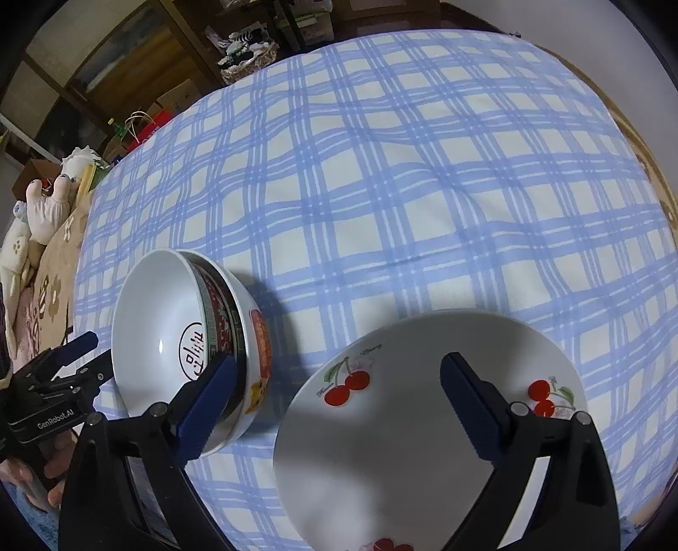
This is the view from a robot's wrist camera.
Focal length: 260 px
> Tell me the distance from the viewpoint to the white cherry plate at 406,428. [millimetres] Digits only.
134
> Depth difference? the inner bowl at 156,334 vs. the outer bowl at 254,339. [millimetres] Digits only.
31
> What is the Euclidean distance between the inner bowl at 156,334 and the outer bowl at 254,339 in millimetres? Digits only.
98
> Is the surface at 397,116 nearer the camera than the surface at 448,158, or is it the reverse?
surface at 448,158
> Could you figure out which of the surface at 494,377 and the surface at 231,448 is farther away?
surface at 231,448
> depth of the surface at 350,492
[millimetres] Digits only.
130
